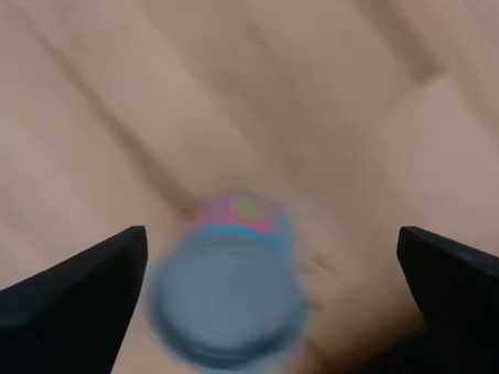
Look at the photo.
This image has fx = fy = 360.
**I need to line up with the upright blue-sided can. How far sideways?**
Left 1.7cm.

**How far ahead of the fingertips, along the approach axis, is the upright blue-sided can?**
2.5cm.

